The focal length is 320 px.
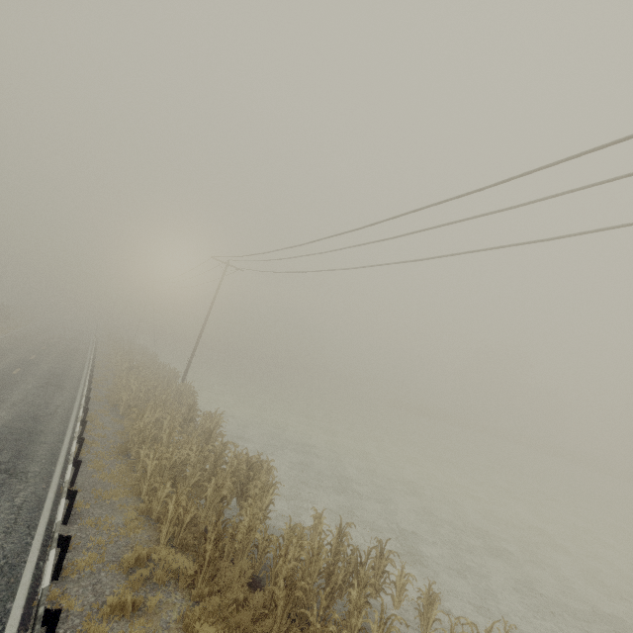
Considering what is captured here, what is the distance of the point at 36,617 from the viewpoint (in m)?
5.12

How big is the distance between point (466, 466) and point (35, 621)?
1320 inches

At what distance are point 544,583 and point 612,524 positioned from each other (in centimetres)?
1828

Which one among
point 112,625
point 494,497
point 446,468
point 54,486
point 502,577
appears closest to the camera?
point 112,625

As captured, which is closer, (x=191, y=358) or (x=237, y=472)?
(x=237, y=472)

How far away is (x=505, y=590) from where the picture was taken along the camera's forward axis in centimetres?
1155

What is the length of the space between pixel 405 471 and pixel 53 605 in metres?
21.3

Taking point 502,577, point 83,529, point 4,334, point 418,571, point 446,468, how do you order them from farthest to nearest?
point 4,334, point 446,468, point 502,577, point 418,571, point 83,529

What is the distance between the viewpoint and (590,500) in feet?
98.3

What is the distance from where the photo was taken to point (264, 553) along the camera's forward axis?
8781mm

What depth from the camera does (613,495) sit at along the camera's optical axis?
34969 mm

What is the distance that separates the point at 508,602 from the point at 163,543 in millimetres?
11619

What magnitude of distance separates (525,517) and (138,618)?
22.8m

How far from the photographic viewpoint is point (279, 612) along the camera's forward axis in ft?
23.0

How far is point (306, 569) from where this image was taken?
26.7 feet

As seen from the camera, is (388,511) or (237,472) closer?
(237,472)

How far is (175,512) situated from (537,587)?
13933 mm

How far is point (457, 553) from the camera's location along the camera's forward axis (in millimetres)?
13328

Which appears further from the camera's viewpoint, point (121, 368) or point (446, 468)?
point (446, 468)
